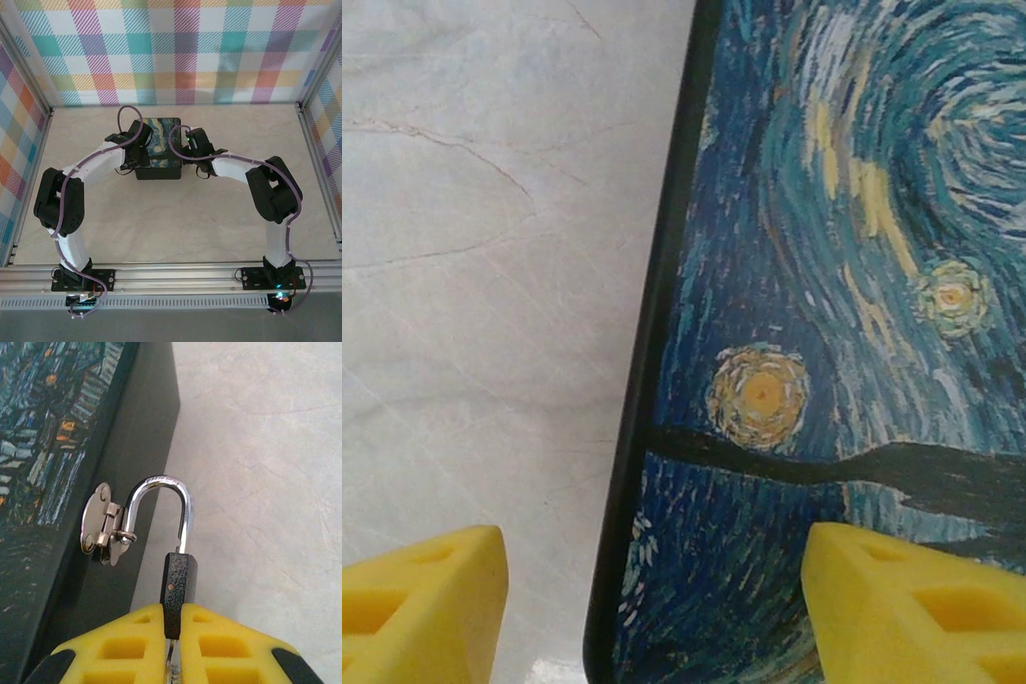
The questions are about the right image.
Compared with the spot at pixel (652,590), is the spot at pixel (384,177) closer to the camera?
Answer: No
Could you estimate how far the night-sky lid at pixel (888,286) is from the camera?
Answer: 9.1cm
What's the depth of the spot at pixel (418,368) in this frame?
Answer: 16.9cm
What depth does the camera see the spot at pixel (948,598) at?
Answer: 7.3cm
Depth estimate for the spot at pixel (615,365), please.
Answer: 17.4cm
